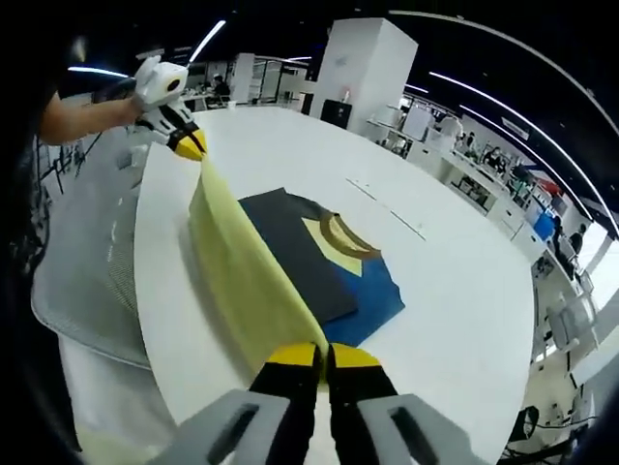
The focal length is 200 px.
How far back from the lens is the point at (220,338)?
8.0 inches
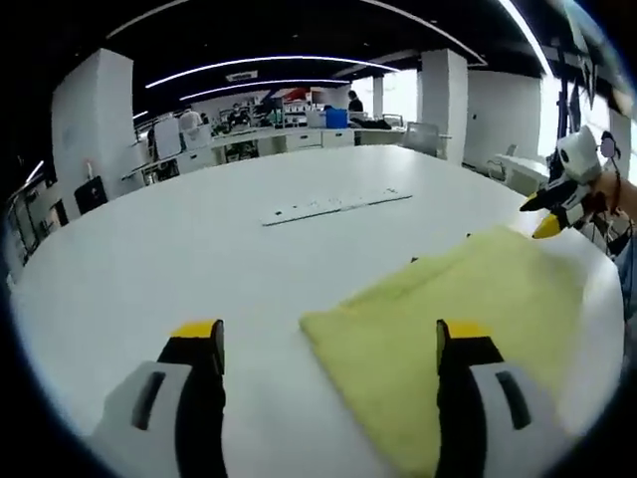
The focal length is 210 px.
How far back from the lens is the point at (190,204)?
16.4 inches
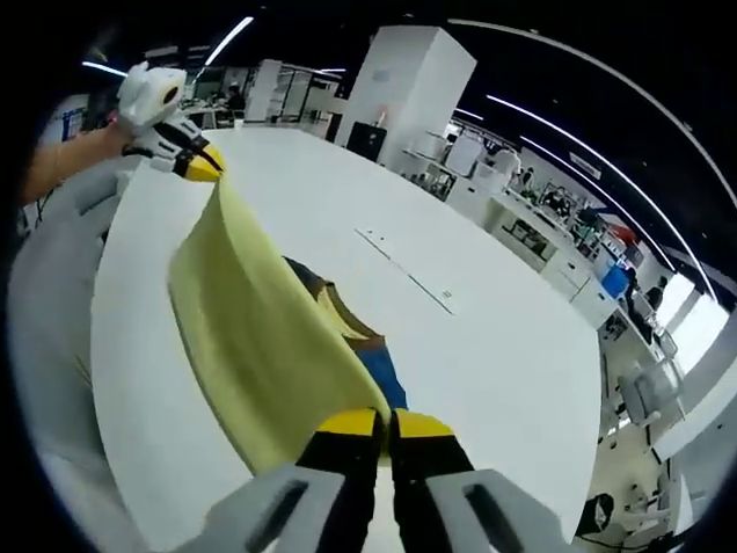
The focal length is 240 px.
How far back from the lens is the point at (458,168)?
83.6 inches
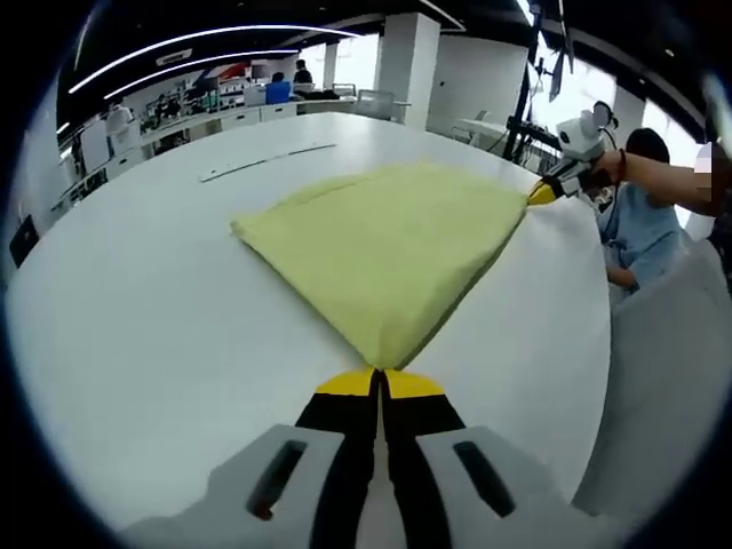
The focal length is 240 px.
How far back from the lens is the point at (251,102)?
78.2 inches
